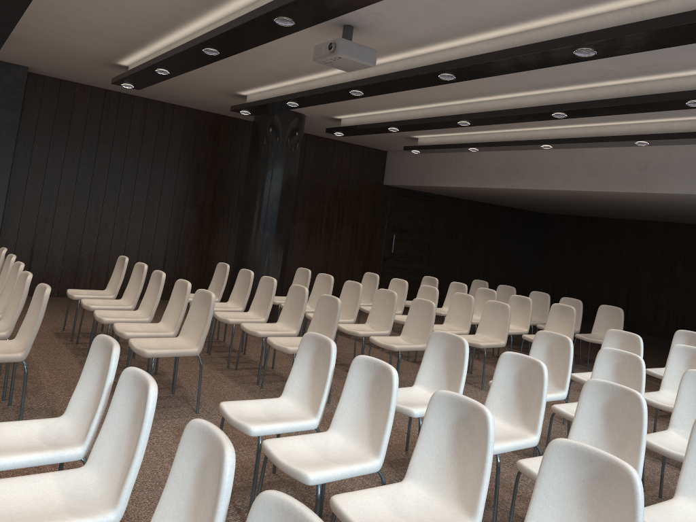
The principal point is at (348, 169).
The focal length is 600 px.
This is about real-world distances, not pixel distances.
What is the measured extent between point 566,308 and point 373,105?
3592 mm

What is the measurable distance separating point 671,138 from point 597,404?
4167 mm

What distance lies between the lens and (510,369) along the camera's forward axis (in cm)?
383

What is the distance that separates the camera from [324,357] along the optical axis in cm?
353

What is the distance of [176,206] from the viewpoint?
9.72 metres

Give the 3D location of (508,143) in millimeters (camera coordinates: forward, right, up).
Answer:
(8300, 2230, 352)

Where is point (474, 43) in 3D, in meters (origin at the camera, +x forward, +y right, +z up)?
(4.82, 1.02, 1.02)

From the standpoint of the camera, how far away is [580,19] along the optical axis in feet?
13.3

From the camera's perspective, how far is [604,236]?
14.0 meters

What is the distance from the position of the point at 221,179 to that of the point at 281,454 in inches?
302

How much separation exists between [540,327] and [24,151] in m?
7.77

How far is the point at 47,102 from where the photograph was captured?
8.62m

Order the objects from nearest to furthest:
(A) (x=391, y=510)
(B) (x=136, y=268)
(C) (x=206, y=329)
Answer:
1. (A) (x=391, y=510)
2. (C) (x=206, y=329)
3. (B) (x=136, y=268)

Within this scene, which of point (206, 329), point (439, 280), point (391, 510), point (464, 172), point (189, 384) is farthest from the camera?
point (439, 280)

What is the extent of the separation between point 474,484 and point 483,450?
0.46ft

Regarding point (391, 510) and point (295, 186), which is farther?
point (295, 186)

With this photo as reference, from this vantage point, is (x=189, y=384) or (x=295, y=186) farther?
(x=295, y=186)

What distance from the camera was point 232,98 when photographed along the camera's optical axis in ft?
28.2

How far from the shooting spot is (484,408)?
2.50m

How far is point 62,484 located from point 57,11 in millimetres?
4343

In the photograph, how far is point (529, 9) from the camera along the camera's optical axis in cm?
401

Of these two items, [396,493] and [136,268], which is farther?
[136,268]

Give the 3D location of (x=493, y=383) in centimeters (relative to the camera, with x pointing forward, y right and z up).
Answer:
(387, 94, -139)
